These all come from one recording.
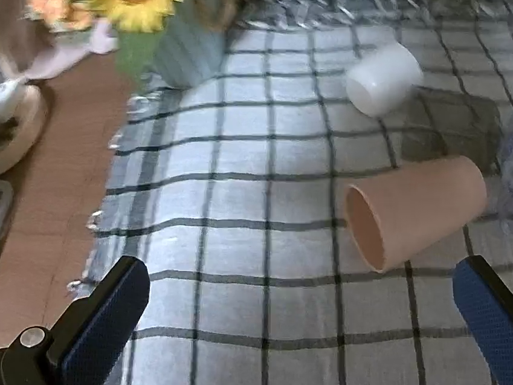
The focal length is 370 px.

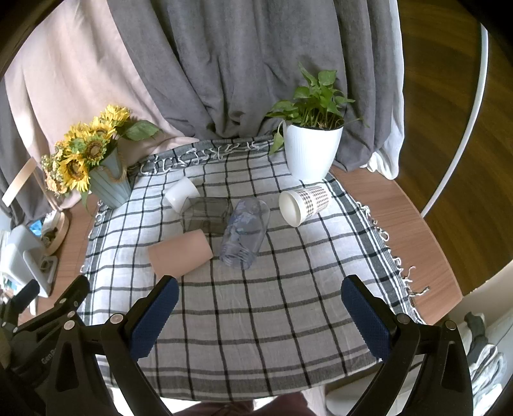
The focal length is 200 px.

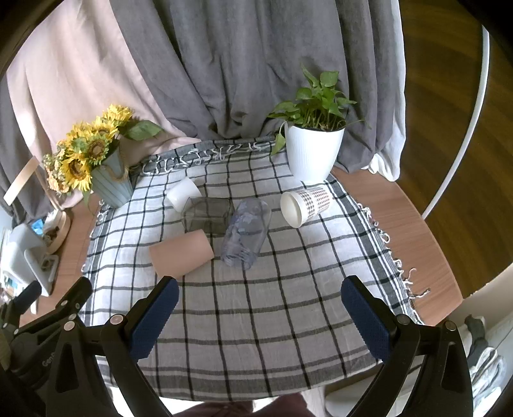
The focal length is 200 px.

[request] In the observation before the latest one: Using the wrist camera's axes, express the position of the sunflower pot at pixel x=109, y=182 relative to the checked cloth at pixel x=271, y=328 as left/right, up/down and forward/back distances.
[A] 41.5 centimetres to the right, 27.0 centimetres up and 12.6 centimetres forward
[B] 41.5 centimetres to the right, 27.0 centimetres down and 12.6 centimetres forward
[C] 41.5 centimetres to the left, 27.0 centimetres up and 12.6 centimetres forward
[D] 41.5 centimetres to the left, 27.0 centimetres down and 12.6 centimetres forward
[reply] C
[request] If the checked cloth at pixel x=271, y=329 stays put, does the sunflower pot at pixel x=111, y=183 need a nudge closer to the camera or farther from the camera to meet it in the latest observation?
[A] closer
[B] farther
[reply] A
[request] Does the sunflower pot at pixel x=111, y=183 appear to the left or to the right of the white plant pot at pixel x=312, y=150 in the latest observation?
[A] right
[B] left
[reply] B
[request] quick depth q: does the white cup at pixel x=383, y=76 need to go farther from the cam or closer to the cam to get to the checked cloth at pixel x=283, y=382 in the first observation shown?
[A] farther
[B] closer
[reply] B
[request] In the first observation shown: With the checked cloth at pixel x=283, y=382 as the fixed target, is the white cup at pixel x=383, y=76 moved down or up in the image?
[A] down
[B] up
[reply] A
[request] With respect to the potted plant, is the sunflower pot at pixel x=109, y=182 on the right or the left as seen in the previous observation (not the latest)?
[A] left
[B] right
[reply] A
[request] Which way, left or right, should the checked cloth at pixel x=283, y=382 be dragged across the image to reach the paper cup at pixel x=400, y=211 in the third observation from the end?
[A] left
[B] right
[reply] B
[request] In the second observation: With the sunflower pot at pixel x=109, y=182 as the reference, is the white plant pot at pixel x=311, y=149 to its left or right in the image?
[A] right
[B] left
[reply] A
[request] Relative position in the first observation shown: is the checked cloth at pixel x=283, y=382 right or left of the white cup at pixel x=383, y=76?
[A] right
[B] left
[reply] B
